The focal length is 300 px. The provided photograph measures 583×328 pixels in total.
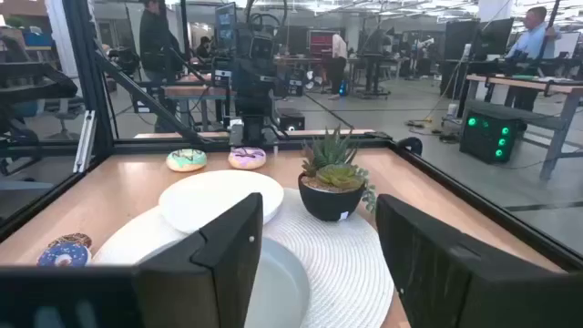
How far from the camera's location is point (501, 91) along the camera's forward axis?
3865 millimetres

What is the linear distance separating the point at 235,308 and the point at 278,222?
1.194 feet

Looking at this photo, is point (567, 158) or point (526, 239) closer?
point (526, 239)

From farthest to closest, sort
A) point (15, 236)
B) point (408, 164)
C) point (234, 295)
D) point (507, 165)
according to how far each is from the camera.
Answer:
point (507, 165), point (408, 164), point (15, 236), point (234, 295)

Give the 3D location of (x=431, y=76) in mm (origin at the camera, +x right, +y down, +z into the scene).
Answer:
(2313, -1458, 4863)

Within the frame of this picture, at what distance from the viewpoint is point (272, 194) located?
503mm

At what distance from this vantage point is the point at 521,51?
3.386 metres

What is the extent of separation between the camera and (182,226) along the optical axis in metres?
0.395

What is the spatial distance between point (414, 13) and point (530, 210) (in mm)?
3446

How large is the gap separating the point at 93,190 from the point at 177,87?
1.641 meters

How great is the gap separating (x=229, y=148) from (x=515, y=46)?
4.085 meters

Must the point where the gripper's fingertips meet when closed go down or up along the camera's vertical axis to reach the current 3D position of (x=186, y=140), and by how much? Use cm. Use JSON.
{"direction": "up", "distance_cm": 8.0}

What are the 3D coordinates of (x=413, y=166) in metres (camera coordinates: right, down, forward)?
(0.284, 0.006, 0.688)

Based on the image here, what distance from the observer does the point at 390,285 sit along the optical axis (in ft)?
1.079

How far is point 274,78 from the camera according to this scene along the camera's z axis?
56.2 cm

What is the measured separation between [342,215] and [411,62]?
5072 millimetres

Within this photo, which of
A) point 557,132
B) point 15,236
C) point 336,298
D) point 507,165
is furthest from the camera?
point 507,165

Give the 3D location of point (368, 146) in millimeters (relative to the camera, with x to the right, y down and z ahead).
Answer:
(213, -49, 819)

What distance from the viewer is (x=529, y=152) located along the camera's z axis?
3.820 metres

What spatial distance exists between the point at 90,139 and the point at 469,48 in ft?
14.807

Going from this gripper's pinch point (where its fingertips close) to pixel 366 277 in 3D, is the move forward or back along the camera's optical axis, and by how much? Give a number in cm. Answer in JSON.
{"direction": "forward", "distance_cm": 23.1}

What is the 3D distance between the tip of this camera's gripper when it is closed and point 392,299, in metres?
0.256

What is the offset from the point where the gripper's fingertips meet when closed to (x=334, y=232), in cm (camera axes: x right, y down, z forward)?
(5.1, 8.1, 31.5)

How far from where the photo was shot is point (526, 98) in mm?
3490

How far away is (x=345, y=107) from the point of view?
4.799 m

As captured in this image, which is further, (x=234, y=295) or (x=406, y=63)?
(x=406, y=63)

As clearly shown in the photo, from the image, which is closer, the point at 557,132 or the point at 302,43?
the point at 557,132
